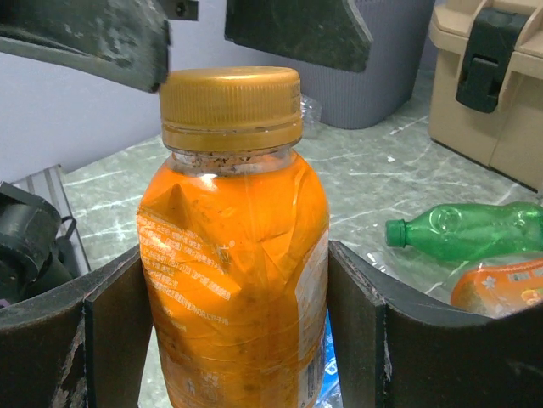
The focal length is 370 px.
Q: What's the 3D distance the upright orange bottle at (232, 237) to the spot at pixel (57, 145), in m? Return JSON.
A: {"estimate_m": 0.632}
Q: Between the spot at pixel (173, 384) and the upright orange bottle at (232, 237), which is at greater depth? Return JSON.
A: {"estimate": "spot at pixel (173, 384)"}
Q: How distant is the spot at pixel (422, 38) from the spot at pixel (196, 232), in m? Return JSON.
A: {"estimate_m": 0.614}
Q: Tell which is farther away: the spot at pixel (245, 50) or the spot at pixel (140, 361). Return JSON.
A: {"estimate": "spot at pixel (245, 50)"}
